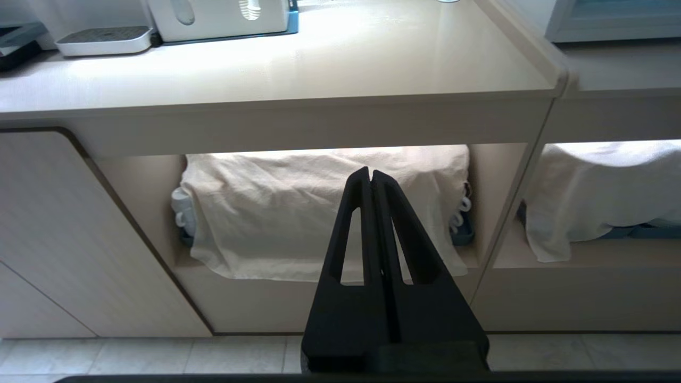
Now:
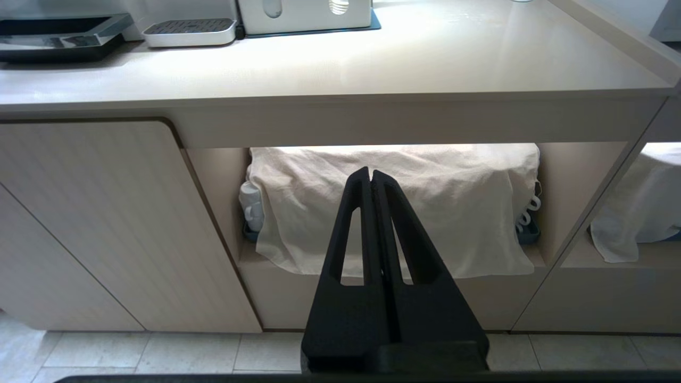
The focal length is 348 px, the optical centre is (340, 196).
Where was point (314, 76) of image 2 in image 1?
[209, 84]
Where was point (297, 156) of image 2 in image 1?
[228, 161]
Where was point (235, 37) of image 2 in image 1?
[150, 45]
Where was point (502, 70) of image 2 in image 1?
[396, 73]
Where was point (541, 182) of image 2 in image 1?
[471, 182]
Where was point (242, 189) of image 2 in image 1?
[173, 195]
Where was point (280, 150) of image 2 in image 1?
[211, 156]
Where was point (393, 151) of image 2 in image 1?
[323, 155]
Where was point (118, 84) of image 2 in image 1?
[17, 95]
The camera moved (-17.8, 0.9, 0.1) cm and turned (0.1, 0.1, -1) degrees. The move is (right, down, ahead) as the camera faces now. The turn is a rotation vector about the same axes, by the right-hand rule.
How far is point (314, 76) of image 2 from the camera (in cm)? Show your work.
Same point in image 1: (209, 84)
Lens distortion: small
Corrected for the turn = (209, 84) rotated by (-0.1, -0.1, 1) degrees = (210, 82)
Disparity in x = 210 − 314 = -104 px
Pixels from centre = 210 − 340 = -130 px
Depth = (focal length × move right − pixels from centre × move ahead) ÷ disparity = (348 × (-17.8) − (-130) × 0.1) ÷ (-104) = (-6194.4 − (-13)) ÷ (-104) = -6181.4 ÷ (-104) = 59.4 cm
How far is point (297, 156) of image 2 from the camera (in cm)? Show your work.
Same point in image 1: (228, 161)
Lens distortion: small
Corrected for the turn = (228, 161) rotated by (-0.1, -0.1, 1) degrees = (228, 160)
Disparity in x = 228 − 297 = -69 px
Pixels from centre = 228 − 340 = -112 px
Depth = (focal length × move right − pixels from centre × move ahead) ÷ disparity = (348 × (-17.8) − (-112) × 0.1) ÷ (-69) = (-6194.4 − (-11.2)) ÷ (-69) = -6183.2 ÷ (-69) = 89.6 cm
